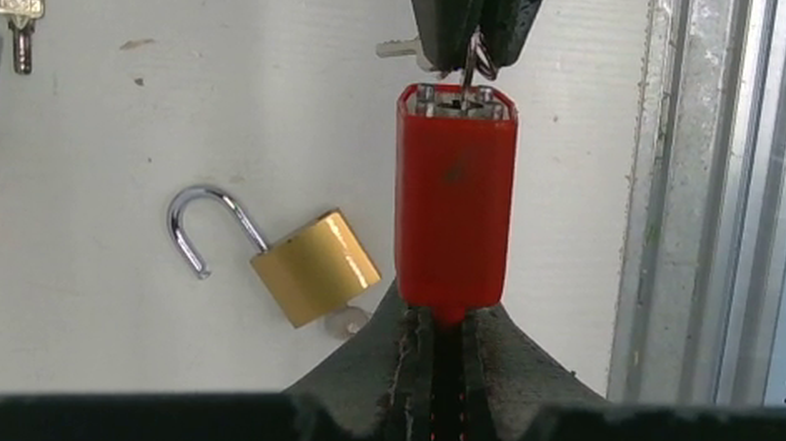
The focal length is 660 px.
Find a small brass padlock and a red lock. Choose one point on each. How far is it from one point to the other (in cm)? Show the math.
Small brass padlock: pixel (317, 270), depth ≈ 30.1 cm
Red lock: pixel (457, 137), depth ≈ 9.6 cm
Difference across the image ≈ 7.3 cm
Depth difference = 30.1 - 9.6 = 20.5 cm
Total distance = √(difference across the image² + depth difference²) = √(7.3² + 20.5²) = 21.8 cm
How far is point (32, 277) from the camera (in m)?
0.30
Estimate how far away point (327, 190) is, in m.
0.31
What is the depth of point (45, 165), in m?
0.29
